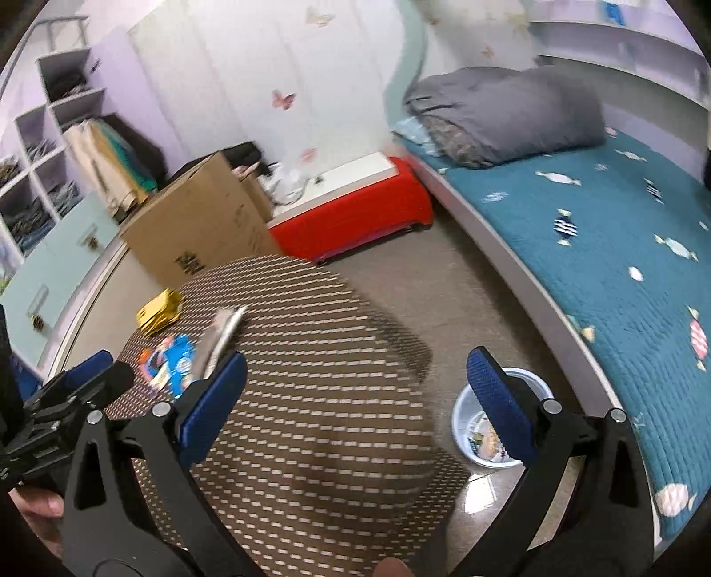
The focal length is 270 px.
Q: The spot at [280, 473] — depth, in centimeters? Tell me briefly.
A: Estimated at 17.1 centimeters.
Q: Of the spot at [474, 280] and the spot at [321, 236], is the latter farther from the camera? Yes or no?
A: Yes.
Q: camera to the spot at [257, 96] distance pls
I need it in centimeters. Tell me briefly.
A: 115.0 centimeters, roughly.
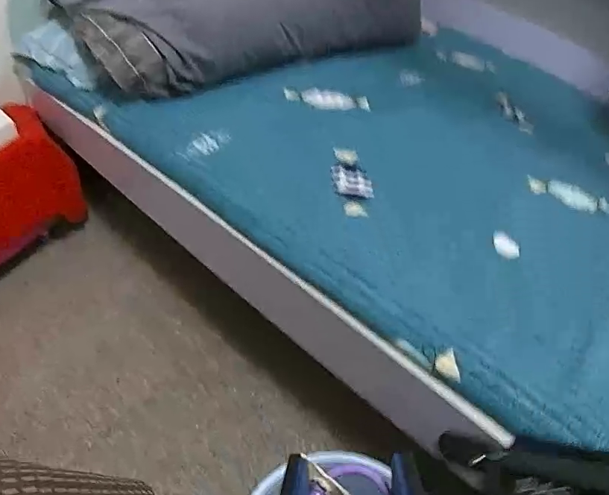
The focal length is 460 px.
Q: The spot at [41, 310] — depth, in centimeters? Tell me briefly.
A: Estimated at 101.3 centimeters.
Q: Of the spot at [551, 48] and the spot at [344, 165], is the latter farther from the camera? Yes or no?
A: No.
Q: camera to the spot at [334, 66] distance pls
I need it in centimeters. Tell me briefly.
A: 104.7 centimeters, roughly.
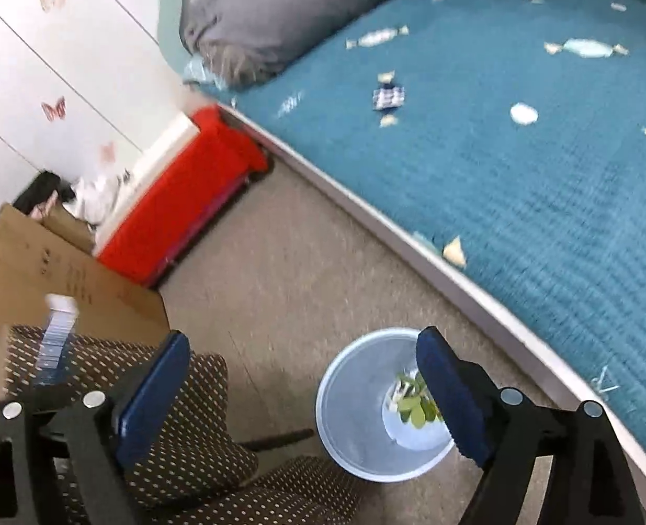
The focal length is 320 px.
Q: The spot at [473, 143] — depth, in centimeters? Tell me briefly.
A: Estimated at 37.7 centimeters.
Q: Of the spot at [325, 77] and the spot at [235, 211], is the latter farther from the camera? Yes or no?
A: Yes.
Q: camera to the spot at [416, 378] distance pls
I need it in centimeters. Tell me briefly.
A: 66.2 centimeters, roughly.
